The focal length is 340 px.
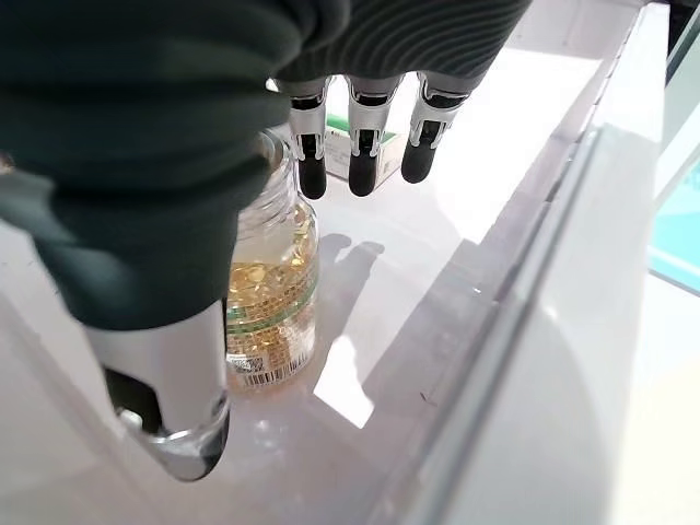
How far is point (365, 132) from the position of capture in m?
0.142

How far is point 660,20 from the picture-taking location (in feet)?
0.666

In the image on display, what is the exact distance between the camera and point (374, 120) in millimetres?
136

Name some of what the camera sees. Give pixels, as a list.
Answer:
- small clear bottle (271,301)
